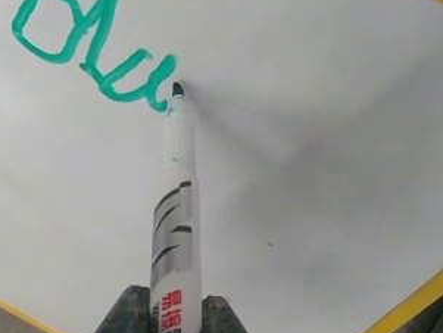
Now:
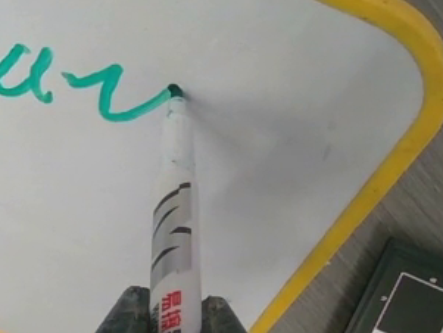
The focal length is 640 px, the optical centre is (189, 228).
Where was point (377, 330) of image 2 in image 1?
out of view
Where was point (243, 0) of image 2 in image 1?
[406, 22]
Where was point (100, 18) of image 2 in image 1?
[239, 29]
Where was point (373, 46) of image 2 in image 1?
out of view
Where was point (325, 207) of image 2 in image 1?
out of view
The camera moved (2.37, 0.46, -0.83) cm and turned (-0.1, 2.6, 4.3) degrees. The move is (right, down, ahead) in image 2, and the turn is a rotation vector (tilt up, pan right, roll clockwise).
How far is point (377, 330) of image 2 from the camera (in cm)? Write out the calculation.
Match in image 1: out of view, so can't triangulate
Estimated depth ≈ 36.5 cm
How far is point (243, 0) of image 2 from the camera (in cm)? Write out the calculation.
Match in image 1: (406, 22)
Lens distortion: small
Corrected for the turn = (406, 22) rotated by (0.1, -2.6, -4.3) degrees = (358, 9)
Disparity in x = 358 − 243 = 115 px
Pixels from centre = 358 − 189 = 169 px
Depth = (focal length × move right − pixels from centre × move ahead) ÷ disparity = (640 × 2.37 − 169 × (-0.83)) ÷ 115 = (1516.8 − (-140.27)) ÷ 115 = 1657.07 ÷ 115 = 14.4 cm
